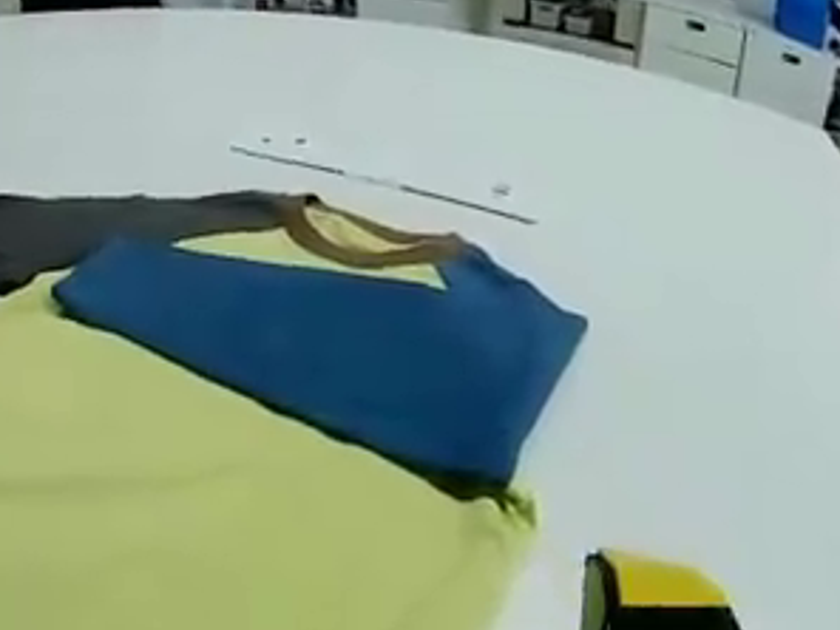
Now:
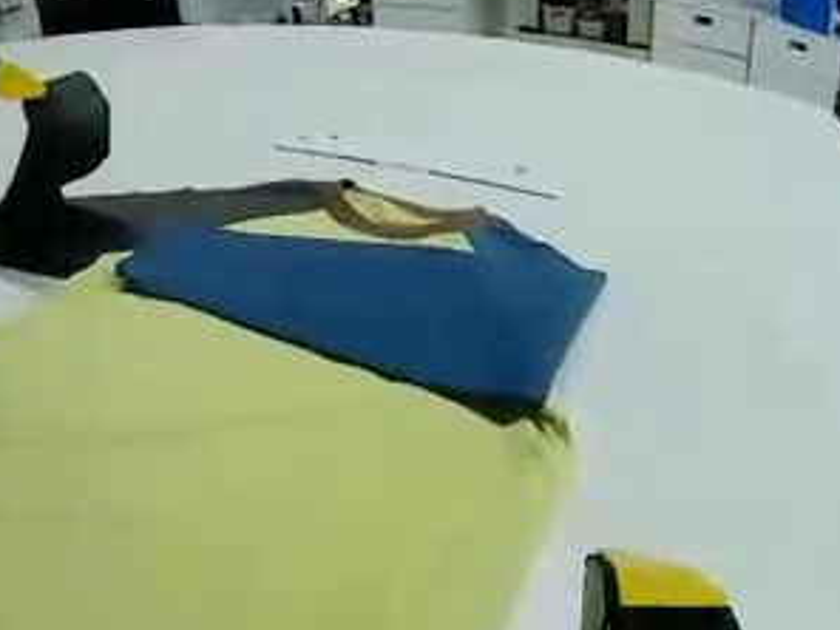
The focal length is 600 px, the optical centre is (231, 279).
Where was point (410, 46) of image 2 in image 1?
[390, 42]
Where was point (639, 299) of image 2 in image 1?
[622, 339]
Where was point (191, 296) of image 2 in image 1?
[130, 327]
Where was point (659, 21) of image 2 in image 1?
[650, 23]
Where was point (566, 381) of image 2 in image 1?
[535, 448]
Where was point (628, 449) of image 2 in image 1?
[596, 531]
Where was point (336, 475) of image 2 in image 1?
[271, 551]
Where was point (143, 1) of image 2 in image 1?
out of view
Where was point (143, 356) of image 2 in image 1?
[74, 395]
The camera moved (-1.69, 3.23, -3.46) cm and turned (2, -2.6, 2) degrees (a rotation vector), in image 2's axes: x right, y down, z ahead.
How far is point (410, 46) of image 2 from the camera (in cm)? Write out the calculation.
Same point in image 1: (390, 42)
Lens distortion: too large to triangulate
Depth ≈ 93.0 cm
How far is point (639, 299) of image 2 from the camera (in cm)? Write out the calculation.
Same point in image 1: (622, 339)
Lens distortion: too large to triangulate
Depth ≈ 33.1 cm
